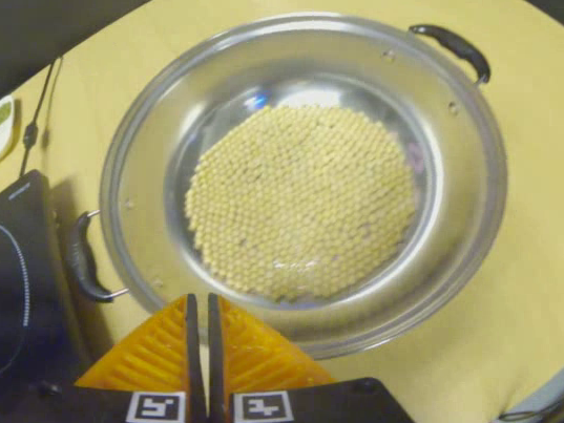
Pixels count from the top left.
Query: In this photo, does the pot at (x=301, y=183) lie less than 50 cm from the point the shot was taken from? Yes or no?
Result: Yes.
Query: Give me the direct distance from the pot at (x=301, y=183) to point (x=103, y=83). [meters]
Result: It comes to 0.336 m.
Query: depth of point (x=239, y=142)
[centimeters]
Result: The camera is 28.7 cm from point (x=239, y=142).
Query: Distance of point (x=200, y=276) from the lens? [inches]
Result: Approximately 9.9 in.
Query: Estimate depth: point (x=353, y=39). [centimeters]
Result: Point (x=353, y=39) sits about 23.0 cm away.
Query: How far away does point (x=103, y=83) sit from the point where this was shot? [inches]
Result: Roughly 15.3 in.
